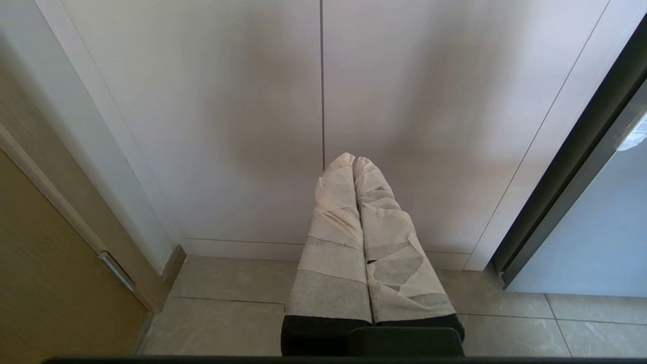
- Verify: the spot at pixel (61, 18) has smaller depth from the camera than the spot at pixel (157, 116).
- yes
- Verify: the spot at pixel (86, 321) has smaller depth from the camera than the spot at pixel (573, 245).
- yes
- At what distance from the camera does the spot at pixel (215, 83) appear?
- about 65.3 centimeters
